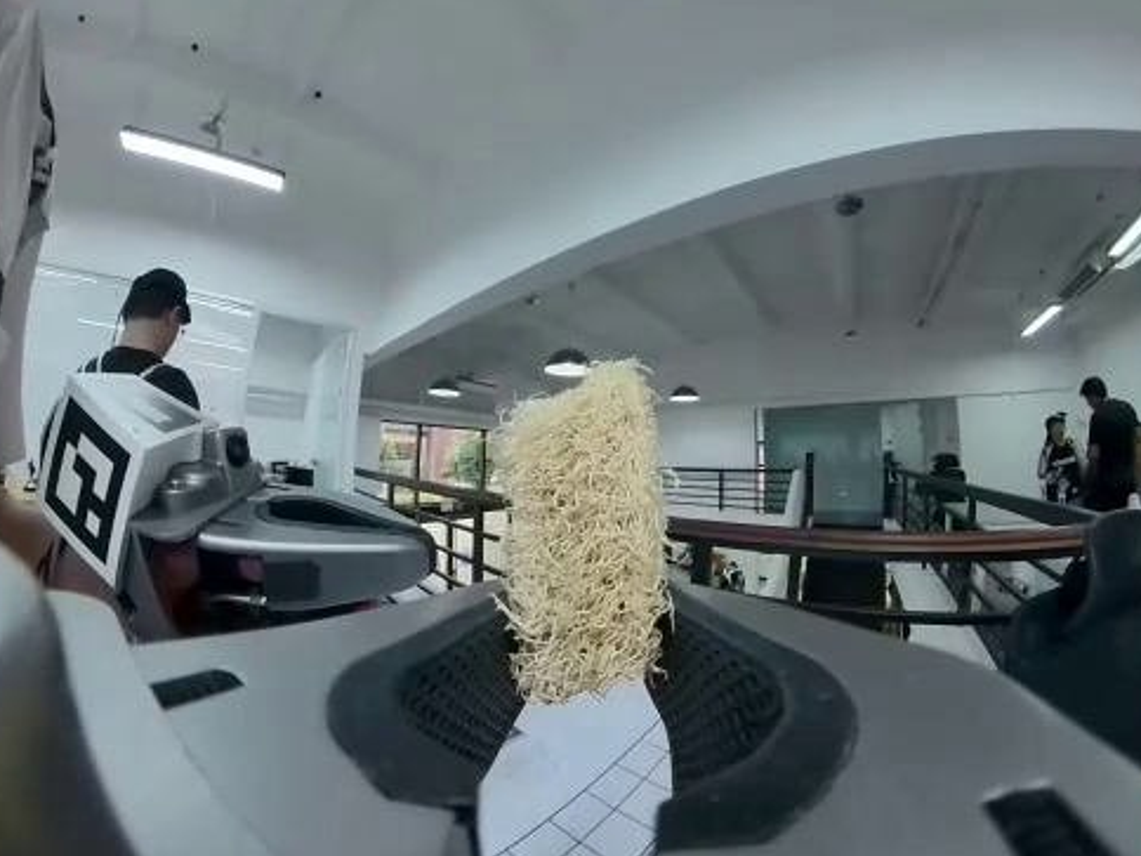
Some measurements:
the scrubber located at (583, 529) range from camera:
8 cm.
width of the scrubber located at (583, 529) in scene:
4 cm.
